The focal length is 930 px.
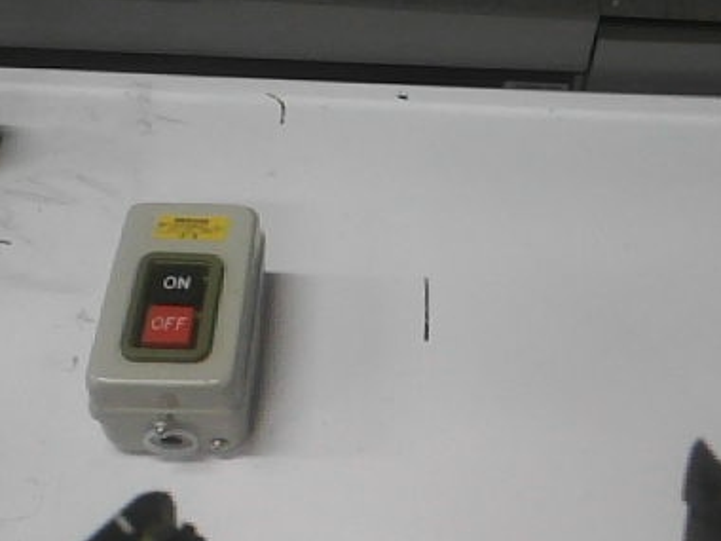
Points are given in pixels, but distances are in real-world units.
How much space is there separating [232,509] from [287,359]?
0.073 metres

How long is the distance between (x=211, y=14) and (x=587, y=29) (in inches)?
8.05

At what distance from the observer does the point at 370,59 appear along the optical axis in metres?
0.537

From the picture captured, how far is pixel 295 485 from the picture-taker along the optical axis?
37.3 centimetres

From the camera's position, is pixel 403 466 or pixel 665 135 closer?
pixel 403 466

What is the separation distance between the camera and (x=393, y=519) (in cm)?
36.3

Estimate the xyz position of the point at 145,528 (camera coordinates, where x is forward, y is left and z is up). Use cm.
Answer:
(10.0, 2.3, -2.7)

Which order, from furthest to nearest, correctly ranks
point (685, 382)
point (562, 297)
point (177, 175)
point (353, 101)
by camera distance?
1. point (353, 101)
2. point (177, 175)
3. point (562, 297)
4. point (685, 382)

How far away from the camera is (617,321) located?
1.405ft

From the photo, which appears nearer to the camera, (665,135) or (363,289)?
(363,289)

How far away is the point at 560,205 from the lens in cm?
47.7

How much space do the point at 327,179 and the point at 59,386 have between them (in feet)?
0.552

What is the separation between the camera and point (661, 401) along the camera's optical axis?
399 millimetres

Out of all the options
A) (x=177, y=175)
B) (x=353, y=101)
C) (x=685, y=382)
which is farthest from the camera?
(x=353, y=101)

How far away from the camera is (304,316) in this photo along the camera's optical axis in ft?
1.407

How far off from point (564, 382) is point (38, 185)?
0.909 ft

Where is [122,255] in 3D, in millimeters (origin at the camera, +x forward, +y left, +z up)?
(384, 95, 6)

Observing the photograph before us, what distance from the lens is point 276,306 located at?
17.00 inches

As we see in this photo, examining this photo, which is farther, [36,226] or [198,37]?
[198,37]

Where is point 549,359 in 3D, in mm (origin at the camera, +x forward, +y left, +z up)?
(414, -85, -40)

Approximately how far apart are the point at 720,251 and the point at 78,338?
1.008 ft

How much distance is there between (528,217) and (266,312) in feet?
0.468

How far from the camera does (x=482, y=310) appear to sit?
1.417 ft
